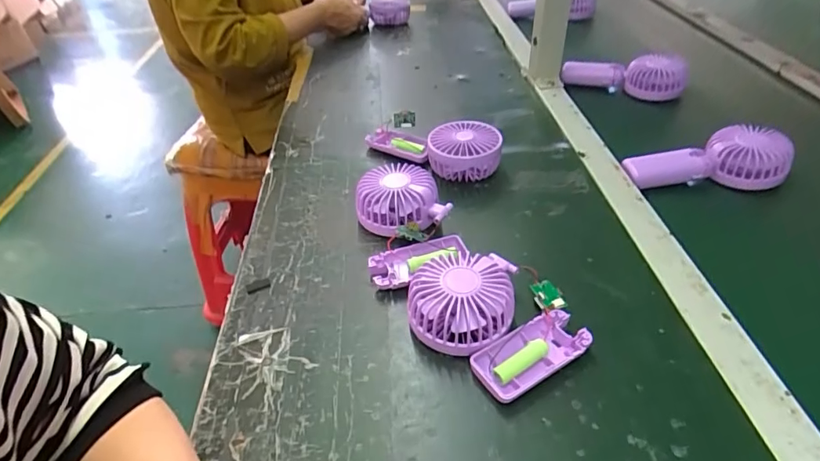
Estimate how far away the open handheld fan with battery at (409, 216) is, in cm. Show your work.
Endpoints: (372, 168), (408, 285)
True span ≈ 12.2 cm
Span in the image = √((408 − 372)² + (285 − 168)²) = 122 px
Focal length ≈ 490 px
Depth = focal length × true span / span in the image = 490 × 12.2 / 122 = 49.0 cm
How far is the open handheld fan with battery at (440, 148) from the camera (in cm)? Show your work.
Endpoints: (365, 139), (503, 139)
True span ≈ 17.2 cm
Span in the image = 503 − 365 = 138 px
Depth = focal length × true span / span in the image = 490 × 17.2 / 138 = 61.1 cm
